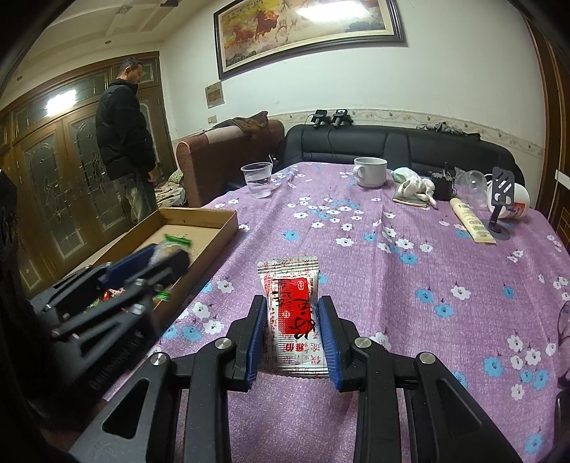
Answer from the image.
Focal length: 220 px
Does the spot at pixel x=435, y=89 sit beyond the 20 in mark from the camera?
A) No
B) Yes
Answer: B
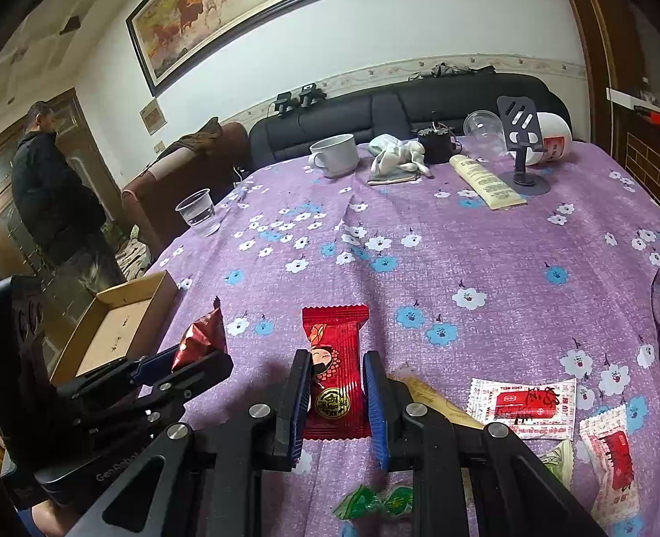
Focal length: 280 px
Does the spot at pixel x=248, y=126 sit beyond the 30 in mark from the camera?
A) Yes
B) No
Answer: A
